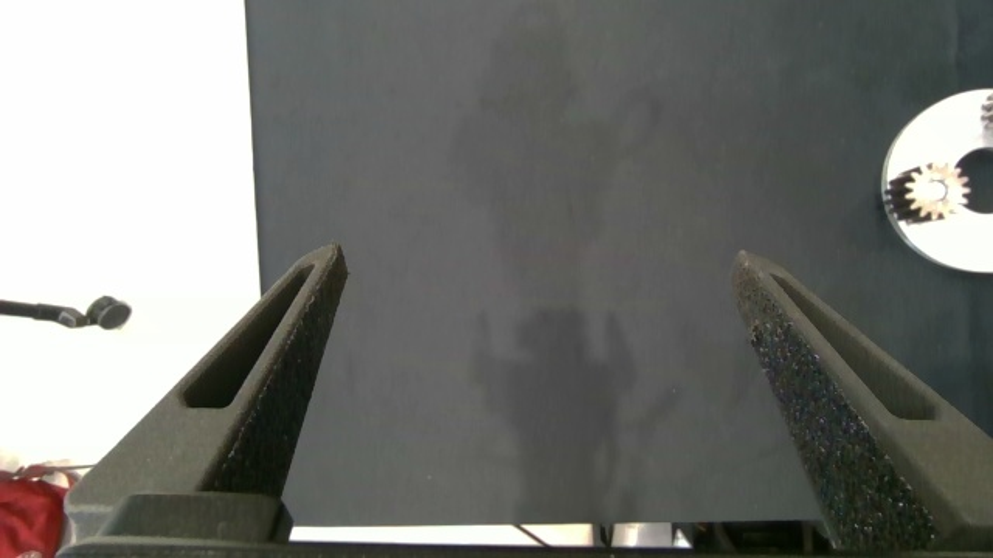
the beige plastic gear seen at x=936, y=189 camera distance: 37 centimetres
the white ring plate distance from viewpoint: 39 centimetres
